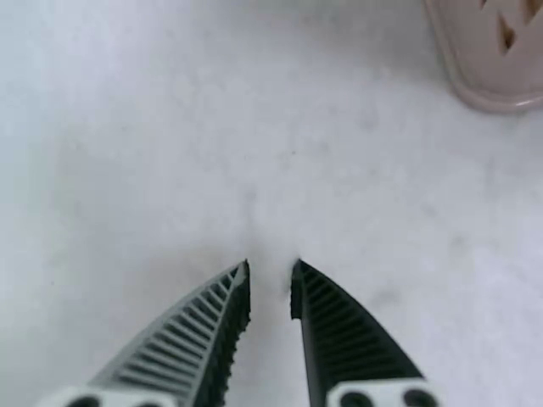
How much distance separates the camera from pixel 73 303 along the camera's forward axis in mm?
169

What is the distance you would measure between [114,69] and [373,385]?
0.533ft

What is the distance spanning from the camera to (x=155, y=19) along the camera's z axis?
174mm

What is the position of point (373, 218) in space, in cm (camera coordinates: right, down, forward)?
(4.4, 0.7, 15.5)

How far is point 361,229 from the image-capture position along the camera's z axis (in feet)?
0.51

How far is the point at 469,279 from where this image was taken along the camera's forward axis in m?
0.15

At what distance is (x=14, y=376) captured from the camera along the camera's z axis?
0.559 ft

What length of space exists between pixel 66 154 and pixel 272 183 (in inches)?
3.71

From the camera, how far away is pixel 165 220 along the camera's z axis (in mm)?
166

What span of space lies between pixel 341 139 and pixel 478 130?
0.05 m

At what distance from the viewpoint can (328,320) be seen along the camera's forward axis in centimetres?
10.9

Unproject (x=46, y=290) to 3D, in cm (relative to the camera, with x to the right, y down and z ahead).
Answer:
(-9.6, 4.0, 17.1)

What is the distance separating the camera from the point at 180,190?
16.6cm

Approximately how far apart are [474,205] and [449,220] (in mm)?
11

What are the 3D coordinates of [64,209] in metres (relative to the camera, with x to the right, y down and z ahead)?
(-0.089, 0.004, 0.172)

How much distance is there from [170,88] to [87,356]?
0.399 ft

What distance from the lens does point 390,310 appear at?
0.15 metres

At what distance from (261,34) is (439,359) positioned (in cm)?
15.0
